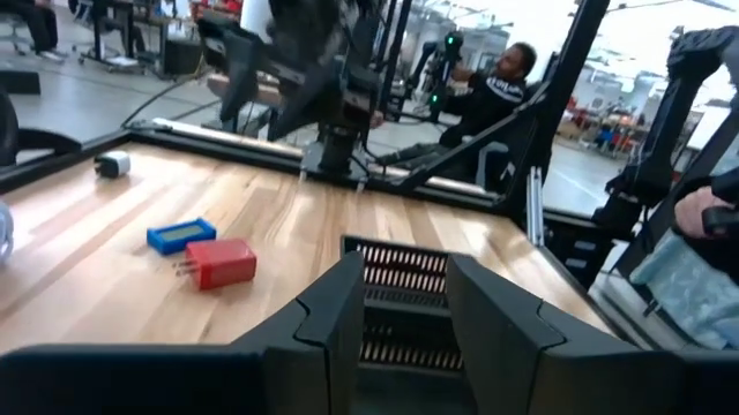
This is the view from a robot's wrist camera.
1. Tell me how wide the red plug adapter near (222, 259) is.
about 64 millimeters
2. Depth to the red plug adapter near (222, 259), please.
about 367 millimeters
